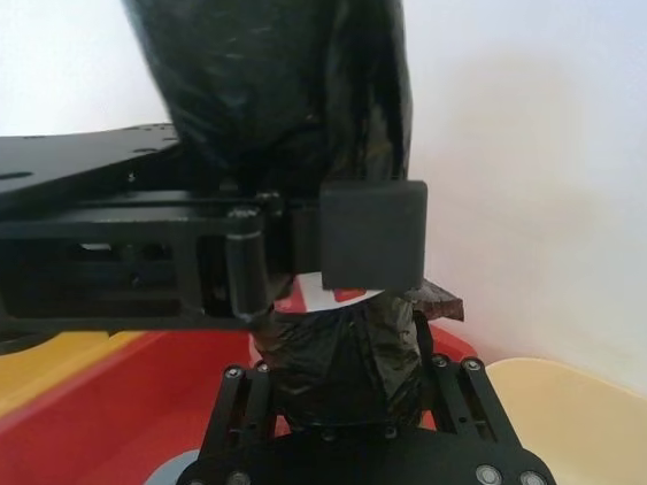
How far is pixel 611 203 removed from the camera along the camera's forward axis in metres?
0.239

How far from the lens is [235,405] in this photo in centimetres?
13.9

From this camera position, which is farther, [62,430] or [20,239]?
[62,430]

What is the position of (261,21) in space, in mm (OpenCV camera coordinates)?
(-10, -35, 70)

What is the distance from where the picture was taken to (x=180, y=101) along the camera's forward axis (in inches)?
3.16

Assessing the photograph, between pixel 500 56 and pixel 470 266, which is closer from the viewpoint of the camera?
pixel 500 56

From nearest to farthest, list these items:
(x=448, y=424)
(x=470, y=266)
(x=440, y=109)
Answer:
(x=448, y=424) < (x=440, y=109) < (x=470, y=266)

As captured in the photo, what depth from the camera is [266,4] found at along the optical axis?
69mm

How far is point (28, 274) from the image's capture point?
2.81 inches

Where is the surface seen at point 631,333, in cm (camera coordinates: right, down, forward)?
(17.9, 5.3, 25.9)

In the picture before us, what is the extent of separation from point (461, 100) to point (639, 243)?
0.410 ft

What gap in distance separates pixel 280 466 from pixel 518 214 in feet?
0.714

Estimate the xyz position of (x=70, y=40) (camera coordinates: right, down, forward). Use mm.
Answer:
(-252, -202, 447)

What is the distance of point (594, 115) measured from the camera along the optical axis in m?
0.227

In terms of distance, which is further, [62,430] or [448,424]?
[62,430]

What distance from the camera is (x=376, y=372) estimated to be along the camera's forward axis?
0.397 feet

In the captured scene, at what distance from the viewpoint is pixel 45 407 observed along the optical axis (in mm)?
234

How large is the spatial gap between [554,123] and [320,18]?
0.210 metres

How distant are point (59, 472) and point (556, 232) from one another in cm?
31.3

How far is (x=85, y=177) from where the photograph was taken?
80 millimetres

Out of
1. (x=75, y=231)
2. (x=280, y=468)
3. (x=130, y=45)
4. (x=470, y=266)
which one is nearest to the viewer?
(x=75, y=231)

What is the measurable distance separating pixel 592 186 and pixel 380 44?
211mm
